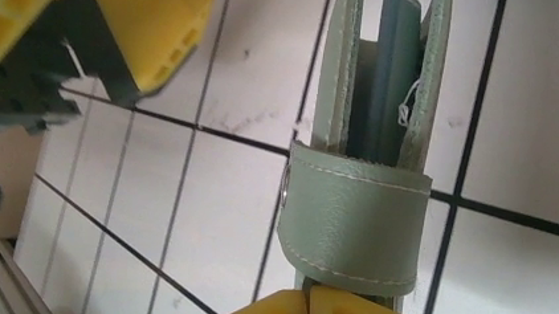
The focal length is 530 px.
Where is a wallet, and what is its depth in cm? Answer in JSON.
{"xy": [356, 187], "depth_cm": 8.9}
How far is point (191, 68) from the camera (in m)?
0.371
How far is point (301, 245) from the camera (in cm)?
9.2
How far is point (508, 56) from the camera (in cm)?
19.7
